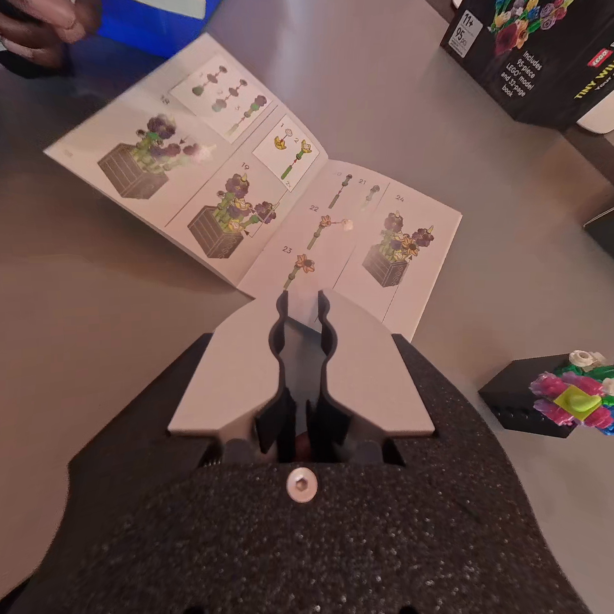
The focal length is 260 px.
Along the viewing direction, how far away is the spot at (305, 25)? Tell me briefly. -> It's roughly 23 cm from the lens.
Work out how far the spot at (312, 278) is from the camera's viewpoint. Tell me briefly. -> Somewhere near 16 cm.
Pick the nearer of the spot at (365, 0) and the spot at (327, 487). Tell me briefly. -> The spot at (327, 487), it seems.
I need the actual distance from the spot at (583, 452) to the spot at (338, 347), not the on-screen one. Tell me briefly. -> It's about 18 cm.
Calculate the distance from the spot at (155, 408) to the spot at (305, 25). Tell me briefly. -> Roughly 33 cm.
